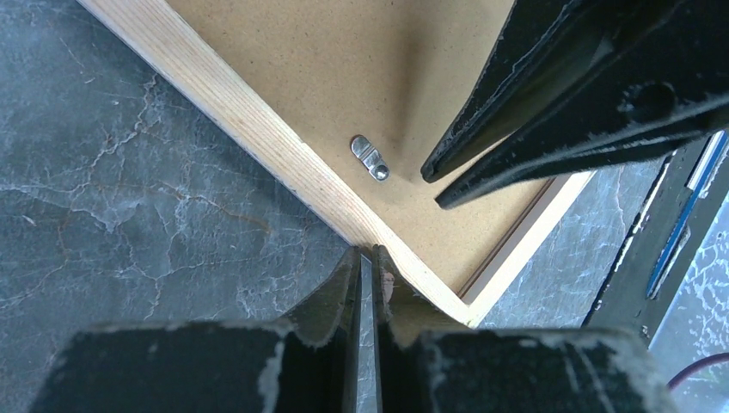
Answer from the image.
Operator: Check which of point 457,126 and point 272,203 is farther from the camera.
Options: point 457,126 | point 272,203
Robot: point 272,203
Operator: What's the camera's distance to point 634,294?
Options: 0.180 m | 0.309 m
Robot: 0.309 m
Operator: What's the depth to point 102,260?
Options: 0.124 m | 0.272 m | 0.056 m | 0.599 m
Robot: 0.124 m
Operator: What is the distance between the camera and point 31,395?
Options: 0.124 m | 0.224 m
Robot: 0.124 m
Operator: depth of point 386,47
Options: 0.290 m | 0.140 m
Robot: 0.140 m
